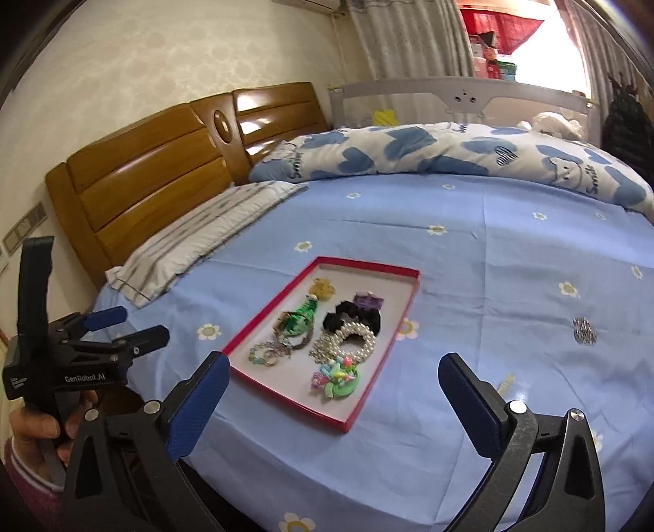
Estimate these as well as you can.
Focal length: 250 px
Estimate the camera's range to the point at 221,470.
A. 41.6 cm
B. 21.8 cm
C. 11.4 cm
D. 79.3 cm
B
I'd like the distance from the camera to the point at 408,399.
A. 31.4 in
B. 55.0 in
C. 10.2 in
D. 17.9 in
C
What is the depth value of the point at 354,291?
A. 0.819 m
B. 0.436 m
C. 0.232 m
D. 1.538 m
B
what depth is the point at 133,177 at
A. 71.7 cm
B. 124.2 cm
A
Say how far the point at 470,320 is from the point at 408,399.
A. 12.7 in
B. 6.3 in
B
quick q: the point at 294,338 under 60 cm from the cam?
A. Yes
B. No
A
